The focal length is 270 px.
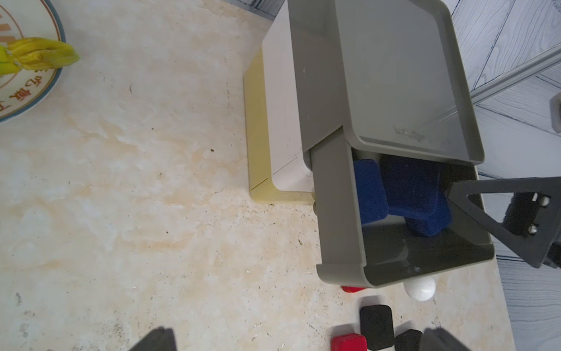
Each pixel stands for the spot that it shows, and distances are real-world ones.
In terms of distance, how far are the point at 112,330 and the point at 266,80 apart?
1.008 ft

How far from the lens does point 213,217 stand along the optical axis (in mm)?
347

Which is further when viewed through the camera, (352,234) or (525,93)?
(525,93)

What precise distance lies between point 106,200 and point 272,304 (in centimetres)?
23.2

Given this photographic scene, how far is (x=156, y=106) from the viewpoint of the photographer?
1.142 ft

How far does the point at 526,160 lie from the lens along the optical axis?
0.658 meters

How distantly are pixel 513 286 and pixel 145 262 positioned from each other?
837mm

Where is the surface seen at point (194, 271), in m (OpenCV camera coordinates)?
(-0.102, 0.108, 0.320)

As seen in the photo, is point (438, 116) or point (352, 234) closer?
point (352, 234)

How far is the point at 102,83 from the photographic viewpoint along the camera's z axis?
0.325 metres

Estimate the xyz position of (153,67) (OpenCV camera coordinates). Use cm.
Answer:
(-16.5, -13.0, 35.9)

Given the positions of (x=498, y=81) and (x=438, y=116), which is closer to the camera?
(x=438, y=116)

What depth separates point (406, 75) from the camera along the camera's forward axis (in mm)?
262

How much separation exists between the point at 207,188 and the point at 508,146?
2.566 feet

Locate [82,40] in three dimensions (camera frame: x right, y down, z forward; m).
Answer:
(-0.231, -0.146, 0.326)

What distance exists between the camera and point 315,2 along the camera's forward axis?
25.0 cm

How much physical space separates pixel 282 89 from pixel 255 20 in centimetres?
22.8

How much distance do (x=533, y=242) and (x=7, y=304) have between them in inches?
17.21

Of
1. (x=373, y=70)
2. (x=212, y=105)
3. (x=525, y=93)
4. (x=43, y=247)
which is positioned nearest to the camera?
(x=373, y=70)

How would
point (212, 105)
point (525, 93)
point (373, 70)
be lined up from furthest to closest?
point (525, 93)
point (212, 105)
point (373, 70)

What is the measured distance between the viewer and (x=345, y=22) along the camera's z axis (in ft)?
0.768

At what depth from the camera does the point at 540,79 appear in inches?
25.44

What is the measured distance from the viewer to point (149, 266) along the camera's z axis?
30.0cm
